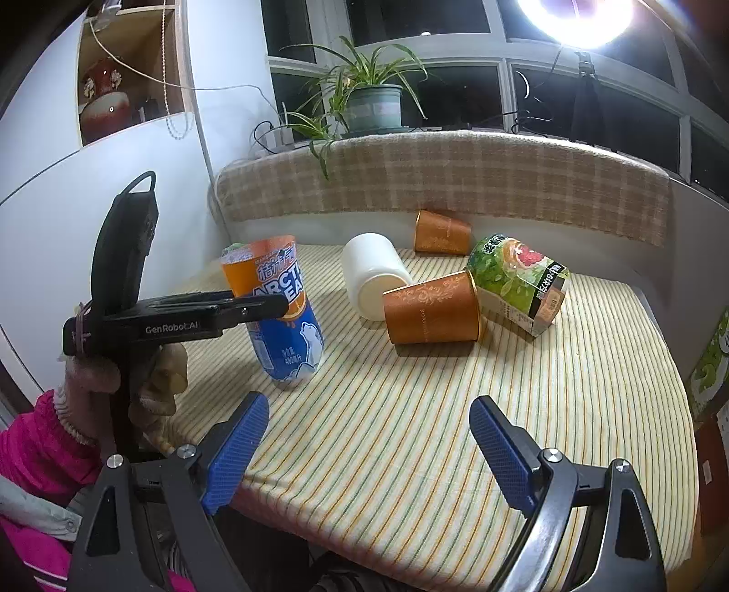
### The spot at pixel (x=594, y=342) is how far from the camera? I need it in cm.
23 centimeters

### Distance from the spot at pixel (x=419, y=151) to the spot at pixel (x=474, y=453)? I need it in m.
0.40 meters

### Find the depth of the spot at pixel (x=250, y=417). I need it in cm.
9 centimeters

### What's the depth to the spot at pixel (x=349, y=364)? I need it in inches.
11 inches

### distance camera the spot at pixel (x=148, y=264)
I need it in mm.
470 millimeters

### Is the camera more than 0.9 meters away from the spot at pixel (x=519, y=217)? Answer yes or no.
no

